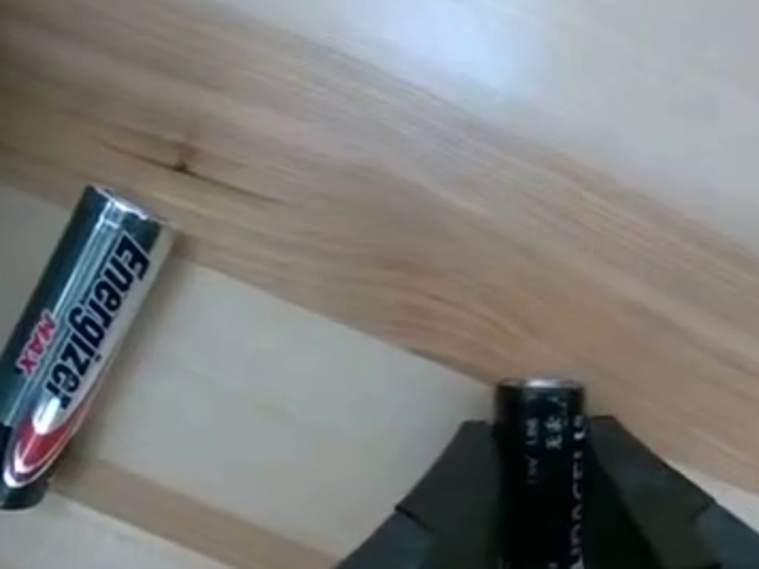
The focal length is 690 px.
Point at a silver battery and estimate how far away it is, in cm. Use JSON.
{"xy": [60, 348], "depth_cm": 9.5}
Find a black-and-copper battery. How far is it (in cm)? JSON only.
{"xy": [540, 525], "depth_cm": 9.4}
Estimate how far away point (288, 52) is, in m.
0.098
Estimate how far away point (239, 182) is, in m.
0.100
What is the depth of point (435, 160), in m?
0.099
